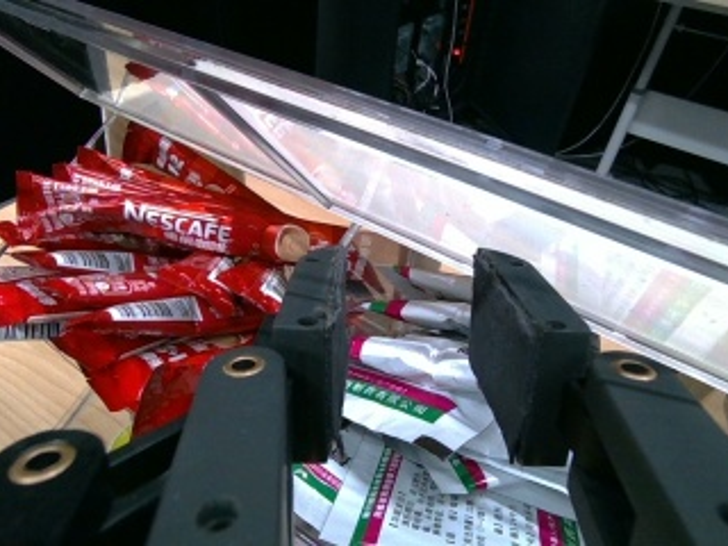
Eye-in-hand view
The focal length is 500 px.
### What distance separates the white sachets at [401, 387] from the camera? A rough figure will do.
160 mm

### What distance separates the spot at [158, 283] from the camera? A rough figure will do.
186 mm

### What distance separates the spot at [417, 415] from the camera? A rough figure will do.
145 mm

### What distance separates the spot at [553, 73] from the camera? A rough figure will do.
1468 mm

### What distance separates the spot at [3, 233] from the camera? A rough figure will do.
187 mm

